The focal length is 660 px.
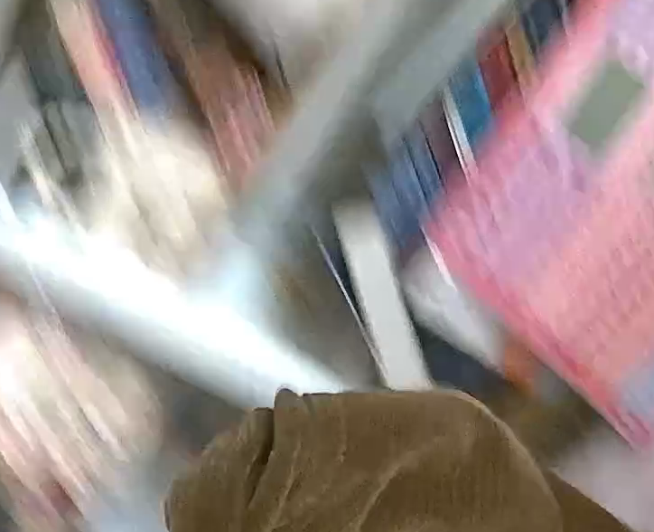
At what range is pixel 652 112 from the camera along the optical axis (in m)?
0.38

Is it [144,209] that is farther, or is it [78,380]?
[78,380]

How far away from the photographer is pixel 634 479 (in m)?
0.38

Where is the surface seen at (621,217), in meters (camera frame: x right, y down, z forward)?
(0.186, -0.036, 0.397)

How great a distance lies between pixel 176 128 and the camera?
1.473ft

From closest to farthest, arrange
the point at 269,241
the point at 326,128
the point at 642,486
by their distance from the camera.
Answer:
the point at 642,486 → the point at 326,128 → the point at 269,241

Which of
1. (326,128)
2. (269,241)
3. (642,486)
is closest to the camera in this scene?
(642,486)

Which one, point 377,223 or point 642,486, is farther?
point 377,223

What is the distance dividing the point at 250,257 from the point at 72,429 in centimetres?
22.0

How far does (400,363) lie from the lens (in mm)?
479

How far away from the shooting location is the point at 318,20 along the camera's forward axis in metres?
0.38

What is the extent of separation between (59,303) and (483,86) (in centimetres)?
34.2

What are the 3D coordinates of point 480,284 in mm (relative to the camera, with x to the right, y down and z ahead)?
(103, 10, 445)

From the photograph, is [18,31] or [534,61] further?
[18,31]

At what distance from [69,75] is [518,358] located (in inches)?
15.05

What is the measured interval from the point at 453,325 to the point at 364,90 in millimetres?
175

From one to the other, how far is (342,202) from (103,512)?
552 mm

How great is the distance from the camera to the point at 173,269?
50.5cm

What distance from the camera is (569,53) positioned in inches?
15.50

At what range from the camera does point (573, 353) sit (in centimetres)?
42.3

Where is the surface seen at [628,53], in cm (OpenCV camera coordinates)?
(19.0, -13.7, 37.8)

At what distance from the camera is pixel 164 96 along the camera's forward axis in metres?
0.45

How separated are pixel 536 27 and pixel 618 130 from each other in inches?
3.12
